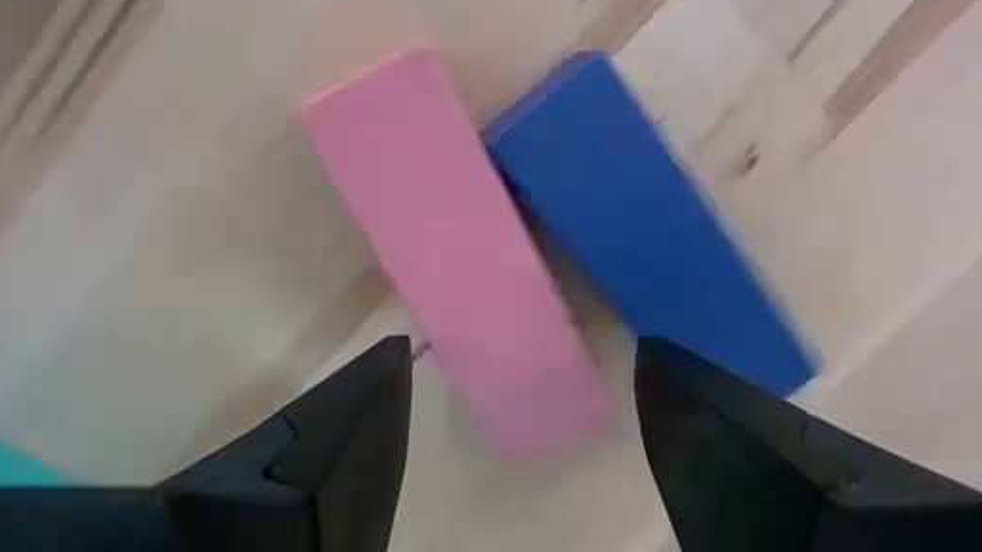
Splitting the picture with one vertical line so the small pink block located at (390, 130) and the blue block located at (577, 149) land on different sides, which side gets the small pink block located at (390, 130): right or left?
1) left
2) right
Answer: 1
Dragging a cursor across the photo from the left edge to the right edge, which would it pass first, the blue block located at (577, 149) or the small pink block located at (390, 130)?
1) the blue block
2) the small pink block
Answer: 2
